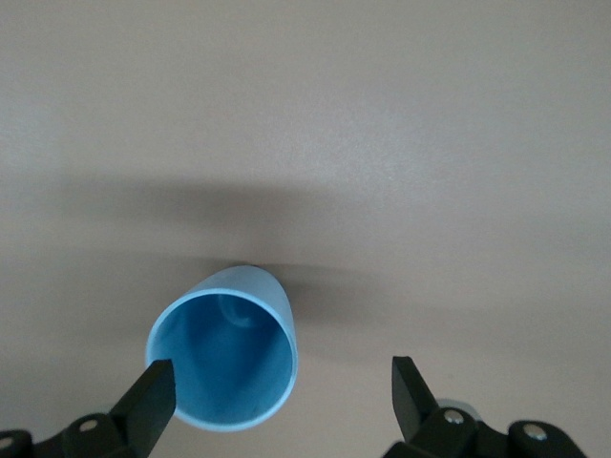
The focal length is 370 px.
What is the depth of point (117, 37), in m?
0.255
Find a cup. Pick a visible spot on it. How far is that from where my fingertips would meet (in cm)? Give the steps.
Where the fingertips would meet: pixel (283, 364), depth: about 16.4 cm
Cup: pixel (225, 334), depth: about 27.5 cm
Ahead = object depth - fingertip depth = 27.5 - 16.4 = 11.1 cm
Right of the fingertips: about -5.0 cm
Down from the fingertips: about 1.8 cm
Straight-line distance = sqrt(ahead^2 + right^2 + down^2) = sqrt(11.1^2 + (-5.0)^2 + 1.8^2) = 12.3 cm
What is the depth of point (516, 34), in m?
0.255
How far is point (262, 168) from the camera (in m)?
0.270
